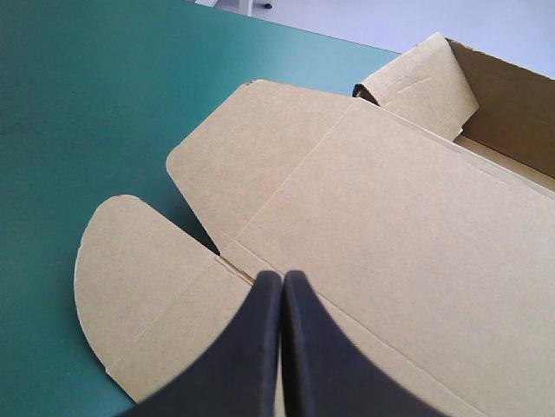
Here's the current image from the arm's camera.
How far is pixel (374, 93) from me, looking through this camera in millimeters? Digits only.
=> 380
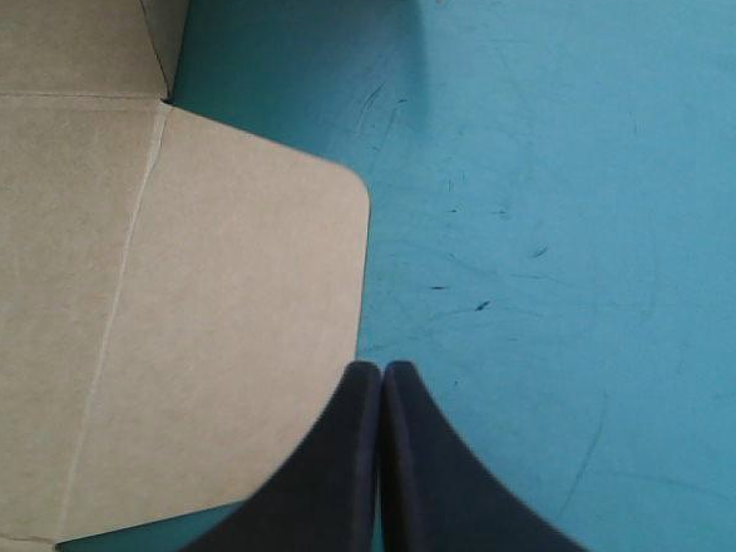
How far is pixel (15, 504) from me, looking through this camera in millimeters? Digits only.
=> 227
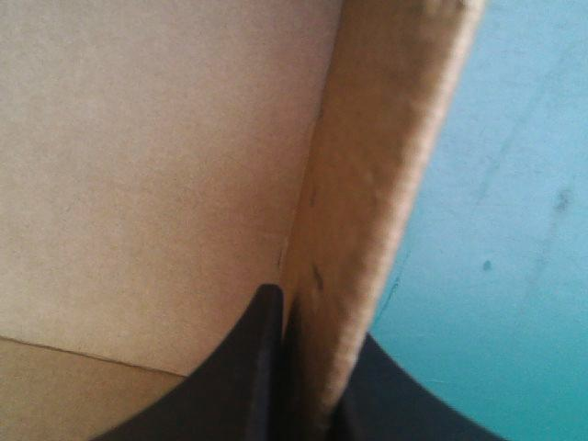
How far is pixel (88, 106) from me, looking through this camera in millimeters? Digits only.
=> 163
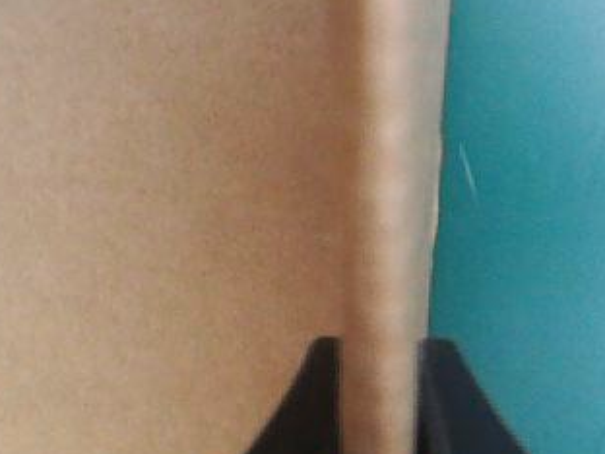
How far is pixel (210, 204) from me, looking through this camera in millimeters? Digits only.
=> 188
